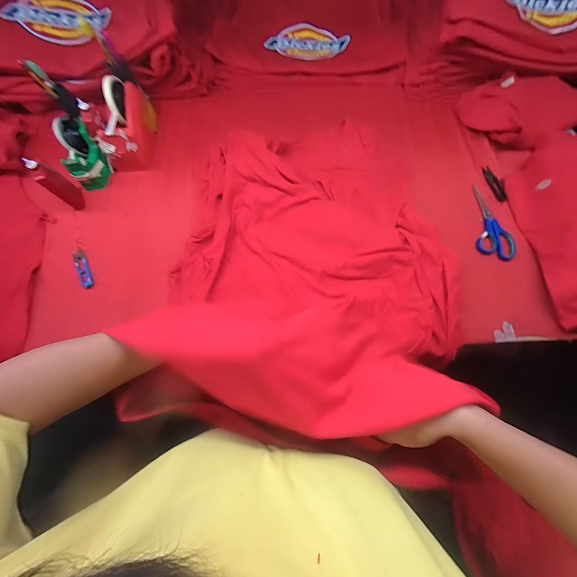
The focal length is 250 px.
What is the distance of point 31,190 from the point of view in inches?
22.63

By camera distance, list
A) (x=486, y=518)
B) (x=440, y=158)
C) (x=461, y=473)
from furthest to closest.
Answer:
(x=440, y=158) → (x=461, y=473) → (x=486, y=518)

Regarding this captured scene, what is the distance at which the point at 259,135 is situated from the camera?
558 millimetres

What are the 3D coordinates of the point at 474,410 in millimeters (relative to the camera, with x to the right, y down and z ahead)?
(180, 118, 237)

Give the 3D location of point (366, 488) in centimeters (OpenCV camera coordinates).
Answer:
(6.7, 17.1, 20.9)

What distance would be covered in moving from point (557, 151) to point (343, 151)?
0.453 m

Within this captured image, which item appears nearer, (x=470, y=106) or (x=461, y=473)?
(x=461, y=473)

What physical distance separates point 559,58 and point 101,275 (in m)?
1.153

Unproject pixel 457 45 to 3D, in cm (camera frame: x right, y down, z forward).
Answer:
(38.1, -54.7, 55.3)

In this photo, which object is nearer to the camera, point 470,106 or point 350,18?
point 470,106

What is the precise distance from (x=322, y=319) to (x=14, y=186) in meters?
0.824

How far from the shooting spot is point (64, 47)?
23.06 inches

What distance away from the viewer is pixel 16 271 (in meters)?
0.653

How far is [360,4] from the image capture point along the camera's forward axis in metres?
0.711

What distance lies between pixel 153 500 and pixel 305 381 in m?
0.145

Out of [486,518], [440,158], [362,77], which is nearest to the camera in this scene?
[486,518]

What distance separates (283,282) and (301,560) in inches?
14.59

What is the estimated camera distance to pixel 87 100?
0.559 metres

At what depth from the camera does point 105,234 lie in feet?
1.823

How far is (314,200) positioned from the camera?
1.739 ft

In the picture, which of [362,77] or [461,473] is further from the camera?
[362,77]

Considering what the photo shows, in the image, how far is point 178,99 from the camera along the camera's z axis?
2.134 ft

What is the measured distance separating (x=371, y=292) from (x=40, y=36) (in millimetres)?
935
